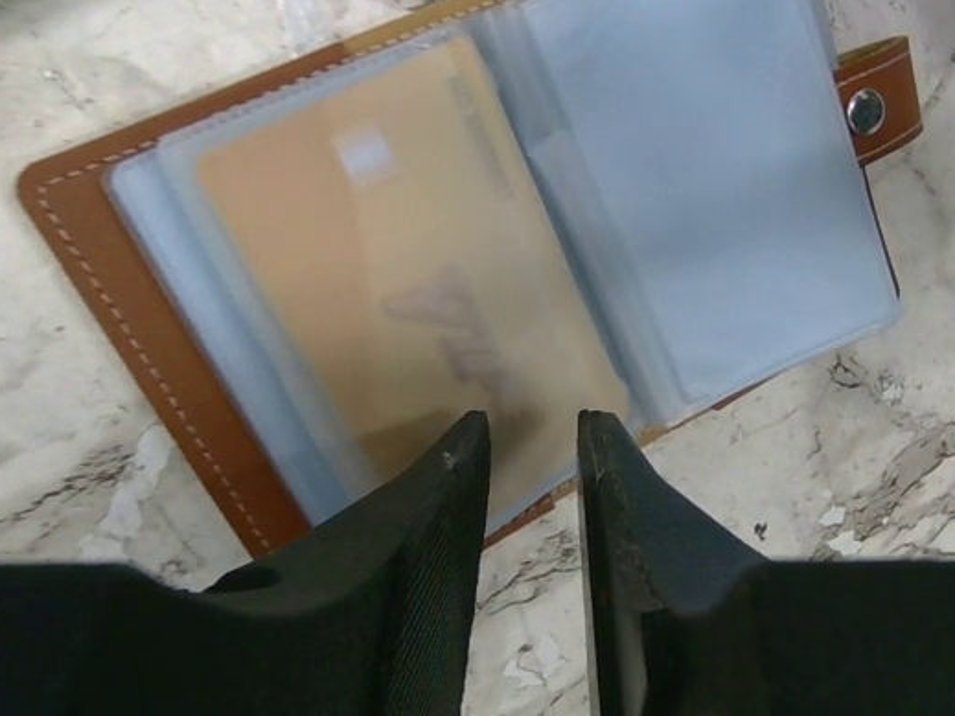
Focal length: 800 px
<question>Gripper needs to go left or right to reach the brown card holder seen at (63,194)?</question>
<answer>Left</answer>
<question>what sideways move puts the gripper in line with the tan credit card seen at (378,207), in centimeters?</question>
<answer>2.7 centimeters left</answer>
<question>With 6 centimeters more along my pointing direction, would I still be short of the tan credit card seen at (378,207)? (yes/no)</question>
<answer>No</answer>
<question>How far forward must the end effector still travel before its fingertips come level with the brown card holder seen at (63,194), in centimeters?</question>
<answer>1.8 centimeters</answer>
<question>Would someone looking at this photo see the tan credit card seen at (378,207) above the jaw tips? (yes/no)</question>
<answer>Yes</answer>
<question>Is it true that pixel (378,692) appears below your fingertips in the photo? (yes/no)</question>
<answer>Yes</answer>
